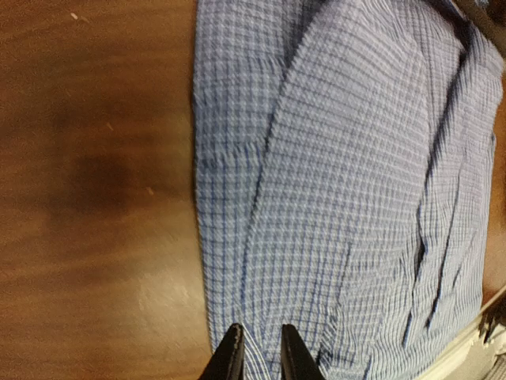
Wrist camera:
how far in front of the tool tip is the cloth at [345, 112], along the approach about 12.7 centimeters
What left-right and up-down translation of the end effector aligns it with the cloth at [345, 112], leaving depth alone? right 6.0 centimeters and up 6.9 centimeters
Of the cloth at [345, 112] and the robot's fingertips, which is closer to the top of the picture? the cloth at [345, 112]
